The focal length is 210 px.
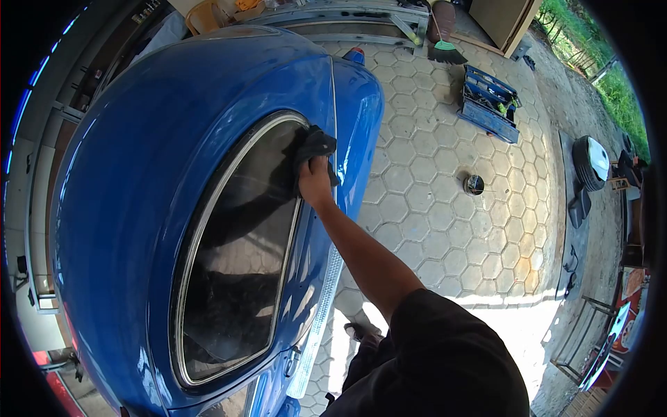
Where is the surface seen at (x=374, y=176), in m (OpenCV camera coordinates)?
(0.291, -0.274, 1.421)

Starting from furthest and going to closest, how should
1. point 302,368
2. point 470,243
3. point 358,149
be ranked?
1. point 470,243
2. point 302,368
3. point 358,149

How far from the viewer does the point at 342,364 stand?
1333 mm

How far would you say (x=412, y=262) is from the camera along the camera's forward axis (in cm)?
134.5

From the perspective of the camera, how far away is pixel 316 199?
47.6cm

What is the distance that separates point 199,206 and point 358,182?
0.658 m

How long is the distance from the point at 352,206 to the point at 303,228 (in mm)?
381

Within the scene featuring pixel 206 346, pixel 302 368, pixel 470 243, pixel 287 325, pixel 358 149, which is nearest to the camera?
pixel 206 346

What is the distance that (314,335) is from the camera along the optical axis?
117.4 cm

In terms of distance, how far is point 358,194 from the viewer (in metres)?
0.895

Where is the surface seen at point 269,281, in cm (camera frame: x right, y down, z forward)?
(-15.3, 15.9, 49.1)

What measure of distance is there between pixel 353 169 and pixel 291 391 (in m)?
1.561

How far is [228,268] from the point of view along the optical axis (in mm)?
2345

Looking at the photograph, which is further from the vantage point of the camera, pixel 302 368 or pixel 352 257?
pixel 302 368

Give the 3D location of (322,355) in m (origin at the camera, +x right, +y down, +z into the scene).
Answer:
(-0.065, 1.046, 1.372)

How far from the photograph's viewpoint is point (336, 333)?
54.80 inches

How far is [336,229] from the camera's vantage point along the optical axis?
45.7 cm

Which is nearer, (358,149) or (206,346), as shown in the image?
(206,346)

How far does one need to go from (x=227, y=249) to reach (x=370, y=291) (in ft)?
7.680

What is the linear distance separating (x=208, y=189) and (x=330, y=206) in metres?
0.262

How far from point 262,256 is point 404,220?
1343mm

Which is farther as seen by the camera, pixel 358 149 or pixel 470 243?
pixel 470 243

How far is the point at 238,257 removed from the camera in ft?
7.230
